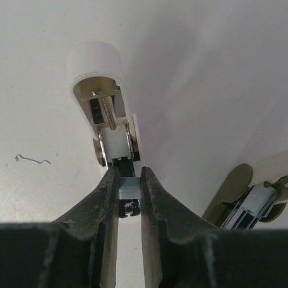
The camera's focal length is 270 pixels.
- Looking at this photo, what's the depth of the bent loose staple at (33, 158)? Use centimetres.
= 16.8
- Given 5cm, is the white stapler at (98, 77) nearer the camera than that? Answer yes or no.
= No
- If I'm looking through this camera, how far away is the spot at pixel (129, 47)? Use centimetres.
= 16.4
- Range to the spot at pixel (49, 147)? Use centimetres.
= 16.8
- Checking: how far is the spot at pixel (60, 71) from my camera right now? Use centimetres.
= 16.3
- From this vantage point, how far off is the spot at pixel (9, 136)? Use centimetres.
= 16.6
